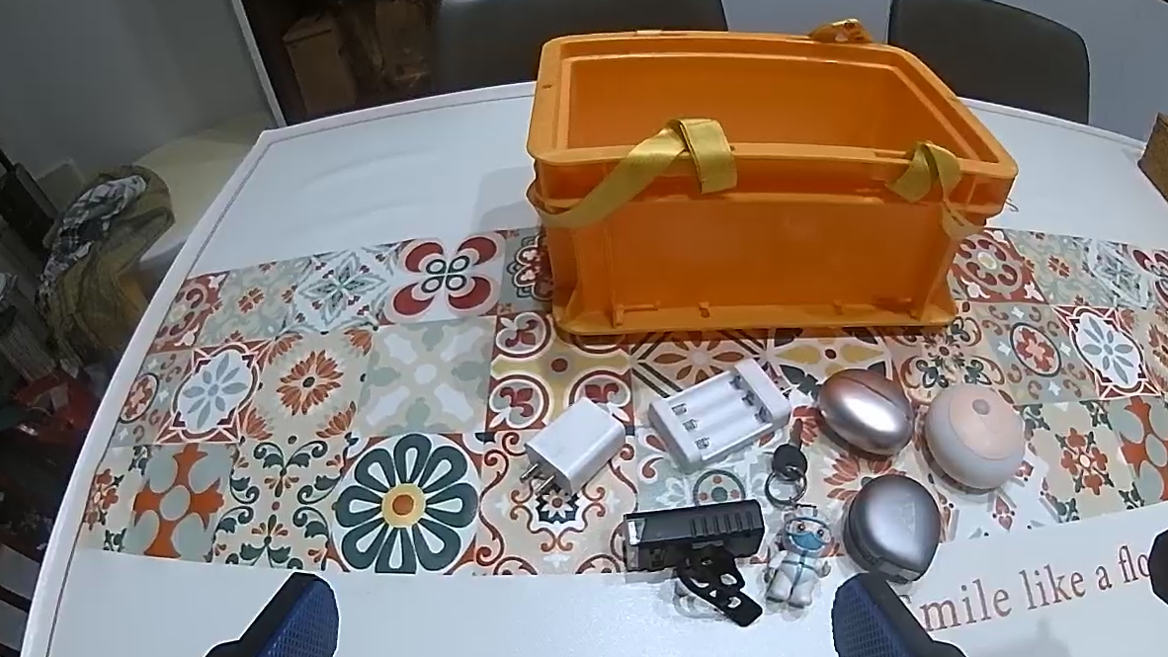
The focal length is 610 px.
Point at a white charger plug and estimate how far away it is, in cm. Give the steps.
Position in the image: (575, 446)
Endpoints: (547, 426), (595, 475)
Size in the image = sqrt((595 - 547)^2 + (475 - 426)^2) = 69 px
Real size ≈ 3.9 cm
Distance from the camera = focal length * real size / size in the image = 610 * 3.9 / 69 = 34.5 cm
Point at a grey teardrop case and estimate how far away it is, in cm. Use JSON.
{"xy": [887, 527], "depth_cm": 29.0}
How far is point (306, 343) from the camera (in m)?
0.436
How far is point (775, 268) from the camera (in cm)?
36.6
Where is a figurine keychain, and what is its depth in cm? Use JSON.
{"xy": [797, 554], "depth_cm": 29.5}
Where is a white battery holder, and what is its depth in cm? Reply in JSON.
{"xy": [719, 415], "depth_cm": 36.2}
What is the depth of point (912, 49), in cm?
60.7
